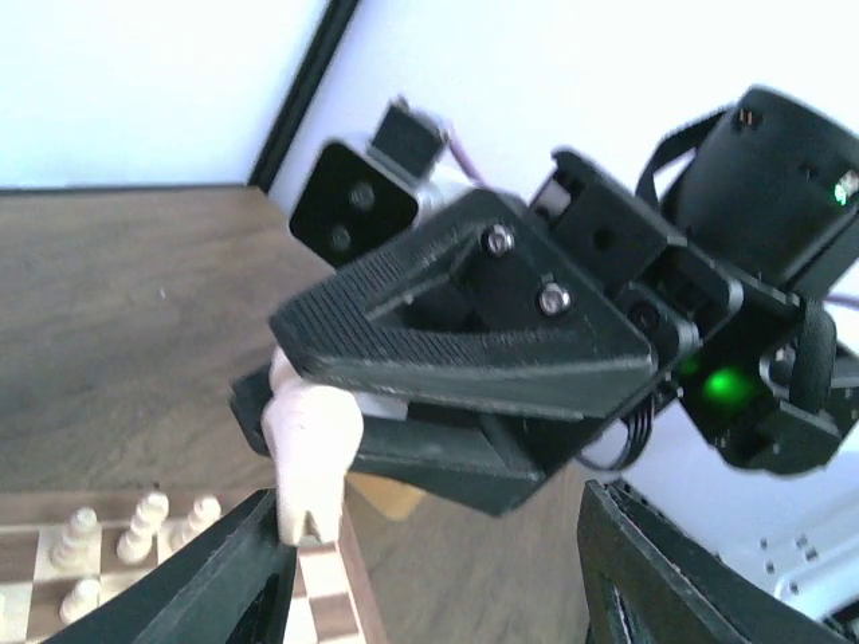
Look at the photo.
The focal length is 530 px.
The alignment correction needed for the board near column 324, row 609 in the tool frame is 76 millimetres left and 250 millimetres down.
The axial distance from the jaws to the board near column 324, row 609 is 168 millimetres.
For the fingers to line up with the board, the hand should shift 76 millimetres left.
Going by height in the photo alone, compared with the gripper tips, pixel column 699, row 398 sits higher.
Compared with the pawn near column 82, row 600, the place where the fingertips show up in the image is higher.
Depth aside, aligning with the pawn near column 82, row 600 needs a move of 186 millimetres left and 175 millimetres down.
